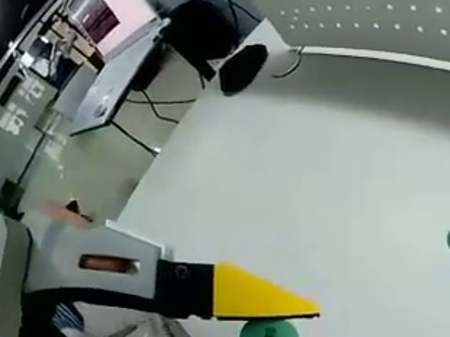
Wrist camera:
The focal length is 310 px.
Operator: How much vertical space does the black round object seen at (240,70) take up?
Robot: 22 mm
